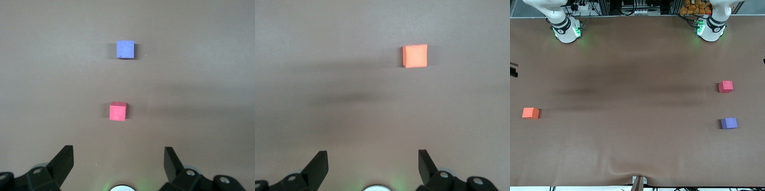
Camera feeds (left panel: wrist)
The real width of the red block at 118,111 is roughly 0.06 metres.
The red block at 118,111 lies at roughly 0.59 metres from the camera.
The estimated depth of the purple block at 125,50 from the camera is 0.55 metres.
